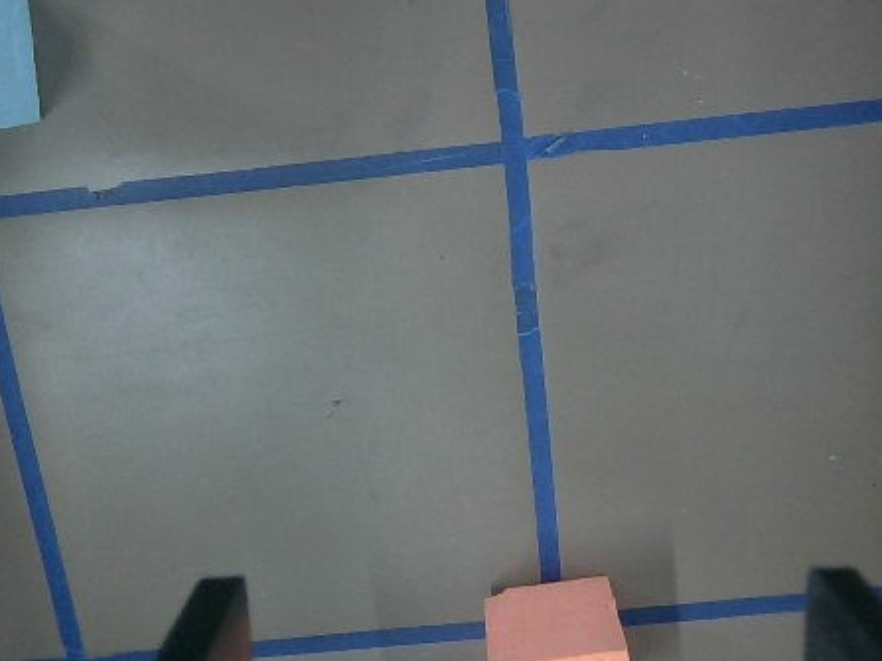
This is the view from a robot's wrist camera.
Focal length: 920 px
if the hand moves 30 cm straight ahead, does it still fall short of the block near (553, 636)
Answer: nope
Tell me the sideways offset of the block near (553, 636) relative to the end effector. I need it in centimetres.
Answer: 3.2 cm to the right
Tell me whether the block near (553, 636) is above or below the gripper axis in the wrist view, and how far. I need it in centimetres.
Answer: 13.6 cm down
